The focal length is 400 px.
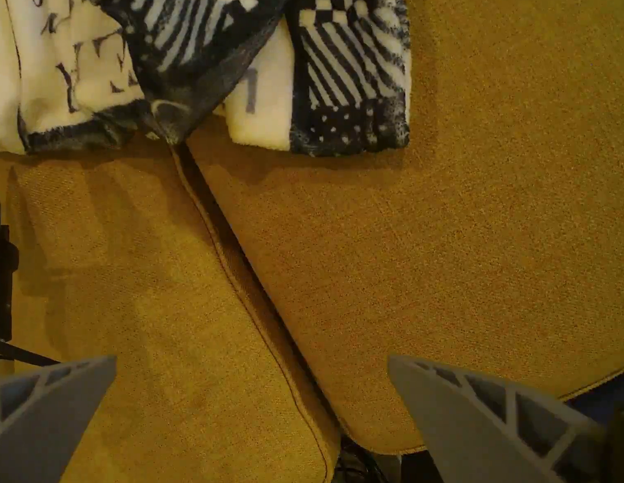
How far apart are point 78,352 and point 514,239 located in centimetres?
36.0

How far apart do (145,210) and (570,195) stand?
12.10 inches

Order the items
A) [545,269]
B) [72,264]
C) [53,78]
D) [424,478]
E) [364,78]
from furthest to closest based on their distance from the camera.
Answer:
[424,478], [72,264], [53,78], [545,269], [364,78]

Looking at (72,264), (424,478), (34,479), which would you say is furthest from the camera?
(424,478)

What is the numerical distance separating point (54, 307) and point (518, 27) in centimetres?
41.5

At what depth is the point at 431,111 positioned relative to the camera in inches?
9.92

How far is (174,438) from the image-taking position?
1.101 feet

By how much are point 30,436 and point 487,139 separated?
26.3 cm

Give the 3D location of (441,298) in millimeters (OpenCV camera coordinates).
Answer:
(87, 38, 273)

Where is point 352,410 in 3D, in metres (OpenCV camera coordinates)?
(0.036, 0.140, 0.329)

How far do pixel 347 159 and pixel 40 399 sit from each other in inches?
9.05

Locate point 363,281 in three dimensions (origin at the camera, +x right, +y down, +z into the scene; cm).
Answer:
(3.6, 2.7, 28.3)

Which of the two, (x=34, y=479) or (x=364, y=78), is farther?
(x=364, y=78)

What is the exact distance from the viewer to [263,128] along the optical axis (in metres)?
0.24

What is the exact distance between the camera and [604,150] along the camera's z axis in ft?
0.78

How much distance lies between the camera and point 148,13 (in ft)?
0.58

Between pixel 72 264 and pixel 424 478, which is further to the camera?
pixel 424 478

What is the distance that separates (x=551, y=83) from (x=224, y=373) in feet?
1.03

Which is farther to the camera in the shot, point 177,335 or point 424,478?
point 424,478

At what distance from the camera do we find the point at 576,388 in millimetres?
280

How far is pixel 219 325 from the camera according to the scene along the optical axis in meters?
0.33

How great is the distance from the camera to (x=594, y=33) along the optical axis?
0.23 metres

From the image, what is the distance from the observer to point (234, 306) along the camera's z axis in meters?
0.33
